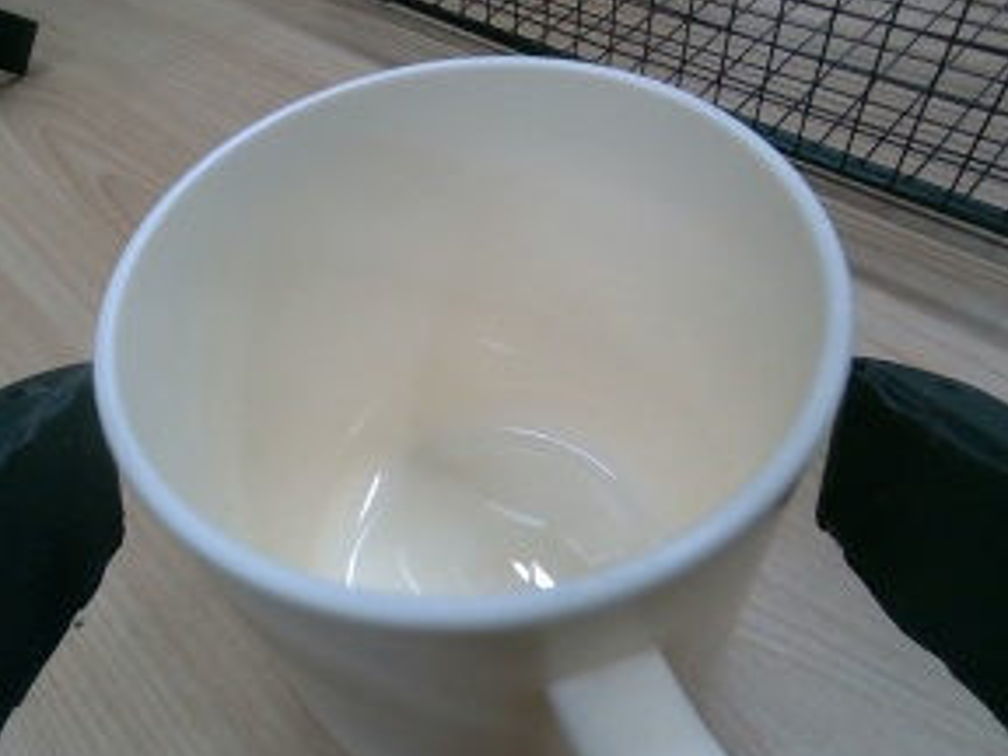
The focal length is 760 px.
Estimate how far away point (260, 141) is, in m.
0.112
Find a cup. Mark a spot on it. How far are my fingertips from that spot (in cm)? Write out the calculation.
Where the fingertips would meet: pixel (464, 386), depth ≈ 11.2 cm
Cup: pixel (474, 323), depth ≈ 14.3 cm
Ahead = object depth − fingertip depth = 14.3 − 11.2 = 3.1 cm
Right of the fingertips ≈ 0.4 cm
Down from the fingertips ≈ -1.0 cm
Distance = √(ahead² + right² + down²) = √(3.1² + 0.4² + (-1.0)²) = 3.3 cm
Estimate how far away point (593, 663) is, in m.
0.068
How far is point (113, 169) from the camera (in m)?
0.270
